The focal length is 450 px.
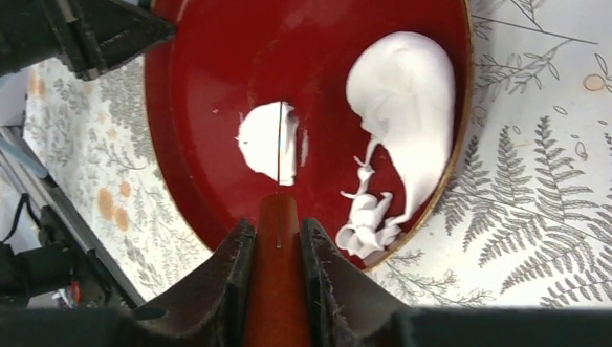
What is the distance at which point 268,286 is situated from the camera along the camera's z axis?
0.11 metres

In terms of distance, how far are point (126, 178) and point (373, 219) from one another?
0.33m

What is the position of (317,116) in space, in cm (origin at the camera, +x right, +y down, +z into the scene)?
(0.7, -4.1, 32.9)

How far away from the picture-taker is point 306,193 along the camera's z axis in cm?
34.3

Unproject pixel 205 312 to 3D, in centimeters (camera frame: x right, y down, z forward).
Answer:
(-1.6, 2.3, 7.2)

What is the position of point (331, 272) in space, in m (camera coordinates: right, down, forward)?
(0.005, 0.021, 0.097)

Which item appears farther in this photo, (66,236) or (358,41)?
(66,236)

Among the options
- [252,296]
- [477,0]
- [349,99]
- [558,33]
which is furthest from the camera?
[349,99]

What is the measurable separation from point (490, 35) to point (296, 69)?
5.39 inches

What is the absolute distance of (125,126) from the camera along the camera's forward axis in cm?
49.7

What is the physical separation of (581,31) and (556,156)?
6.3 centimetres

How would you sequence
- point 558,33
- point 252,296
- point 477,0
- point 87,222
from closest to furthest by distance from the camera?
point 252,296
point 558,33
point 477,0
point 87,222

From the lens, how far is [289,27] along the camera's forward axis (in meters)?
0.34

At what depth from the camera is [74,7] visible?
32.6cm

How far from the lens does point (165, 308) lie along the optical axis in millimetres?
75

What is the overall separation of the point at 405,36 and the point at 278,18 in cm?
11.6

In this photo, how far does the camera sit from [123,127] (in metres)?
0.50

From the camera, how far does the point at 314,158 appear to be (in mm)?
335

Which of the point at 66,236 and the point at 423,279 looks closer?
the point at 423,279

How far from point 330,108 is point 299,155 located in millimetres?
45

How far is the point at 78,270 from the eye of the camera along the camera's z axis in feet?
1.95

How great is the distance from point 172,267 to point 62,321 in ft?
1.52
